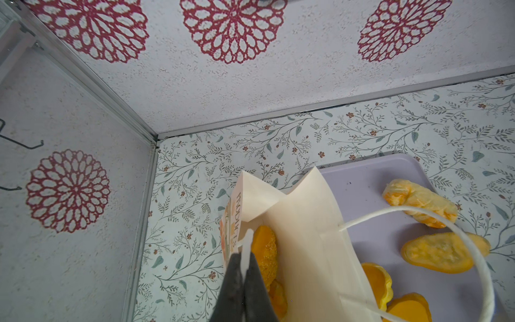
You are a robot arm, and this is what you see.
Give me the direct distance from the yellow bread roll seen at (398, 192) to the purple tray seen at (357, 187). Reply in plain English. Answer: Roughly 3.1 inches in a straight line.
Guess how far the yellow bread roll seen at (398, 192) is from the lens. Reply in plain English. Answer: That's 14.3 inches.
